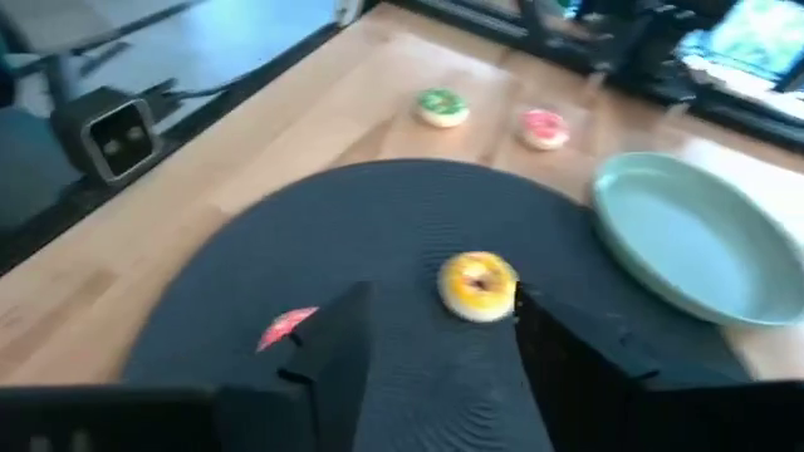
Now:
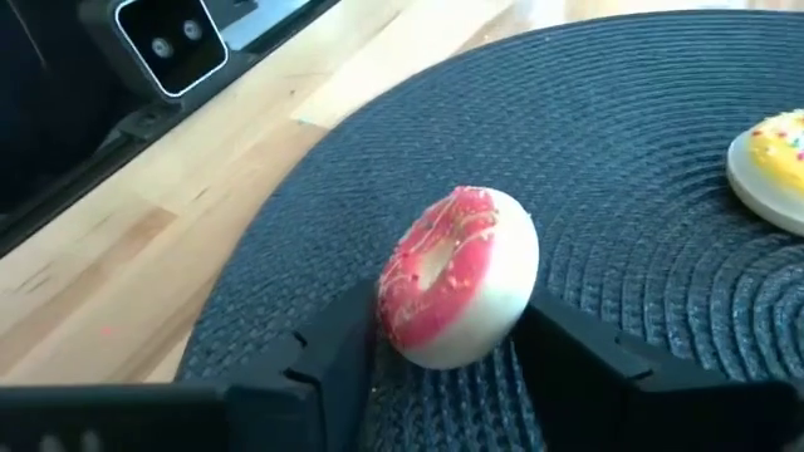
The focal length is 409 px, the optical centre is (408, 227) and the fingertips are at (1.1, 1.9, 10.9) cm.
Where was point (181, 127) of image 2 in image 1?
[116, 200]
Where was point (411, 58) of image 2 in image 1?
[298, 162]
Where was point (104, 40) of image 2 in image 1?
[69, 140]
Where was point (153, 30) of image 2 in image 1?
[110, 135]
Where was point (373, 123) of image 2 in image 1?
[258, 218]
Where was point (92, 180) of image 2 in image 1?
[44, 235]
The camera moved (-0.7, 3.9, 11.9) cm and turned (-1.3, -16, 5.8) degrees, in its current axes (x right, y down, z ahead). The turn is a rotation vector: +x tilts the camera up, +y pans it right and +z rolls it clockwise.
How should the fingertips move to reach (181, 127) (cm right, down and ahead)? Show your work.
In image 1: (116, 200)
Lens distortion: small
Without the rotation = (116, 200) rotated by (1.3, 16, -5.8) degrees = (261, 215)
Shift in y = 215 - 127 = 88 px
Pixels from centre = 215 - 227 = -12 px
Depth = (focal length * move down - pixels from centre * move ahead) / shift = (409 * 3.9 - (-12) * 11.9) / 88 = (1595.1 - (-142.8)) / 88 = 1737.9 / 88 = 19.7 cm
Right of the camera = (x - centre x) * depth / focal length = (181 - 408) * 19.7 / 409 = -10.9 cm
Down from the camera = (y - centre y) * depth / focal length = (127 - 227) * 19.7 / 409 = -4.8 cm
Offset = (right, down, depth) - fingertips = (-10.9, -4.8, 19.7) - (1.1, 1.9, 10.9) = (-12.0, -6.7, 8.8) cm
Would the fingertips close on that exact spot? no
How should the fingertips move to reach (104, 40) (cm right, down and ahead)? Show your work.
In image 1: (69, 140)
Lens distortion: small
Without the rotation = (69, 140) rotated by (1.3, 16, -5.8) degrees = (222, 169)
Shift in y = 169 - 40 = 129 px
Pixels from centre = 169 - 227 = -58 px
Depth = (focal length * move down - pixels from centre * move ahead) / shift = (409 * 3.9 - (-58) * 11.9) / 129 = (1595.1 - (-690.2)) / 129 = 2285.3 / 129 = 17.7 cm
Right of the camera ~ -13.3 cm
Down from the camera ~ -8.2 cm
Offset = (right, down, depth) - fingertips = (-13.3, -8.2, 17.7) - (1.1, 1.9, 10.9) = (-14.4, -10.1, 6.8) cm
Would the fingertips close on that exact spot? no
